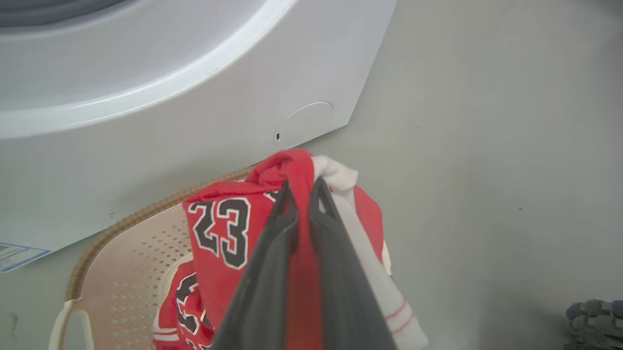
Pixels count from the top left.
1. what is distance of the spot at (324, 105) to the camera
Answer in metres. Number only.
0.383
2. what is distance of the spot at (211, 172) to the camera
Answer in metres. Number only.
0.388
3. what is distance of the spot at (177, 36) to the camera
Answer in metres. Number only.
0.209
